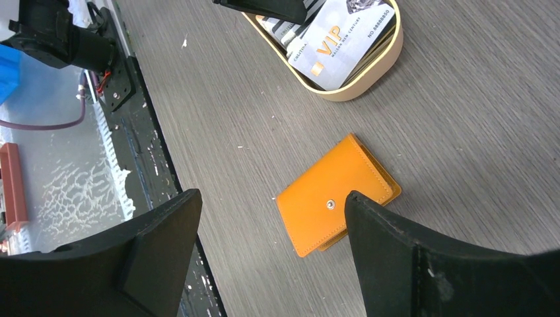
Seen from the wrist camera, if the gripper carried a box over to the grey-white credit card at x=350, y=21, which way would the gripper move, left or right? Right
If the camera image were accidentally flipped horizontally twice, which side of the gripper would the grey-white credit card at x=350, y=21 be on, right or left? Right
